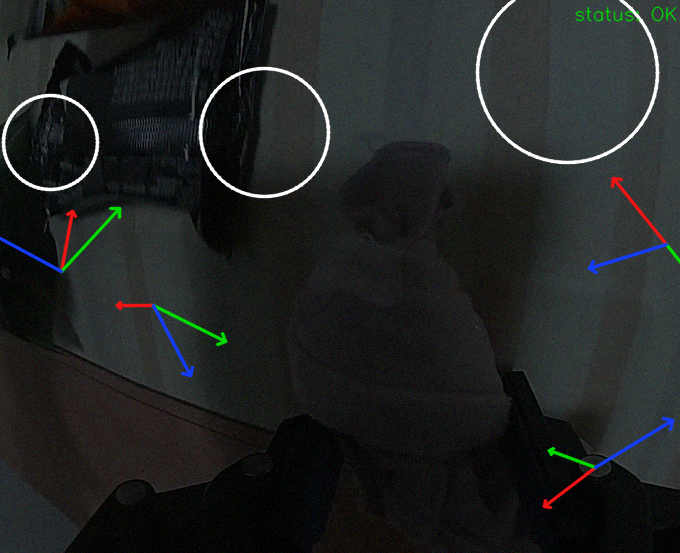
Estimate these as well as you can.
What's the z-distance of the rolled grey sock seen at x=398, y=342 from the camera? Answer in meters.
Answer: 0.089 m
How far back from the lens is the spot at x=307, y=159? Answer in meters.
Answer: 0.115 m
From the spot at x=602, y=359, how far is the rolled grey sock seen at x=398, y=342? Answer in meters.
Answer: 0.061 m
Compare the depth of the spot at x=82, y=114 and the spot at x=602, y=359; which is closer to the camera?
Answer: the spot at x=602, y=359
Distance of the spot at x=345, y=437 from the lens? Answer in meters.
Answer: 0.093 m
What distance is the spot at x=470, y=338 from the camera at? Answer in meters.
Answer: 0.091 m
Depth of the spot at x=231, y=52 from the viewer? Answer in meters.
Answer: 0.113 m
